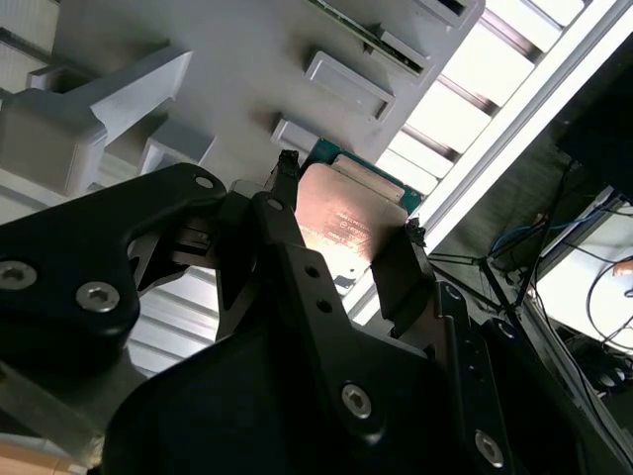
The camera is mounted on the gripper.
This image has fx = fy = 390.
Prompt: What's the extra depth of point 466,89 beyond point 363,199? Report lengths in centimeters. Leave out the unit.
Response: 10.8

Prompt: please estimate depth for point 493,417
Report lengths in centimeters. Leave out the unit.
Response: 7.5

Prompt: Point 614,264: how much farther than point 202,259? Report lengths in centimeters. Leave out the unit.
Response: 112.2

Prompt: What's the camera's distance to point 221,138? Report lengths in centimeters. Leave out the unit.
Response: 27.3

